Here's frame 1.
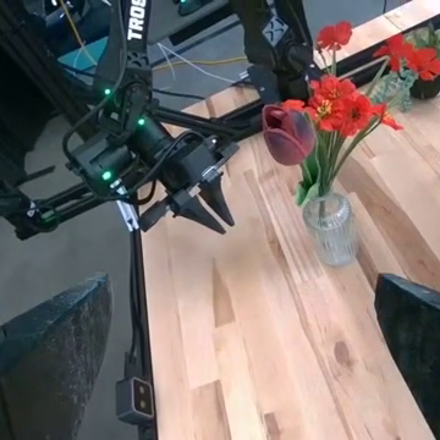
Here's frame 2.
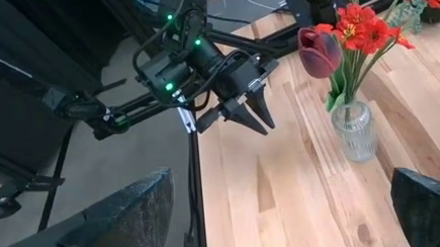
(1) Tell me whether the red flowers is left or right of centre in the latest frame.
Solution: right
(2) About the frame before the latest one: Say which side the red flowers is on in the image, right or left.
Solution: right
